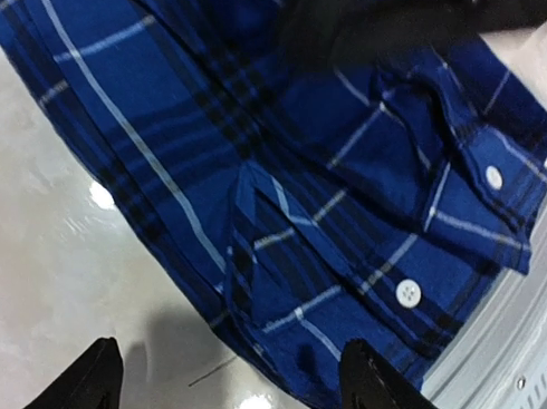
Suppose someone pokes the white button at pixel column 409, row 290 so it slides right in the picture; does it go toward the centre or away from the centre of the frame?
away from the centre

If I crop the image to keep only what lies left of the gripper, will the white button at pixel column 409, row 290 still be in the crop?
no

